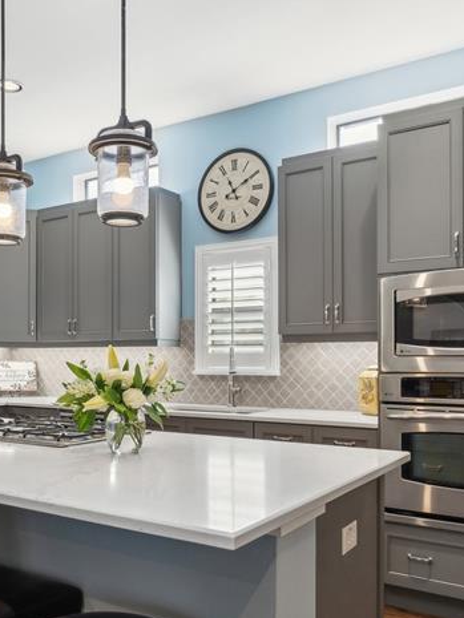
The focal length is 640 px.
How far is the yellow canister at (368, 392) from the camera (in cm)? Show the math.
Edges: (368, 368), (368, 415)
True size ≈ 27.6 cm
Apparent size = 415 - 368 = 47 px
Distance = focal length * true size / apparent size = 640 * 27.6 / 47 = 375.8 cm
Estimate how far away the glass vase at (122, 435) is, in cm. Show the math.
Edges: (113, 409), (113, 455)
True size ≈ 15.6 cm
Apparent size = 455 - 409 = 46 px
Distance = focal length * true size / apparent size = 640 * 15.6 / 46 = 217.0 cm
